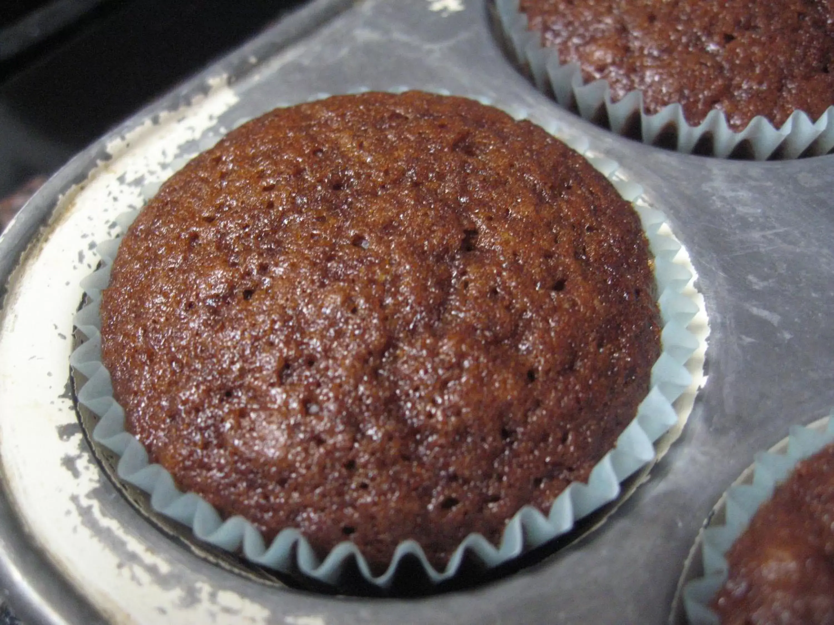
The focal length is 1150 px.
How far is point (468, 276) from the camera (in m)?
0.131
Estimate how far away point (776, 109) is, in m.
0.157
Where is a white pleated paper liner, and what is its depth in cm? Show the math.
Location: (475, 545)
Endpoints: (125, 480), (690, 380)
Apparent size = sqrt((690 - 125)^2 + (480 - 380)^2) = 574 px
Physical size ≈ 6.4 cm
Distance from the camera = focal length * physical size / apparent size = 1150 * 6.4 / 574 = 12.8 cm
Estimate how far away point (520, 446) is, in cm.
12.6
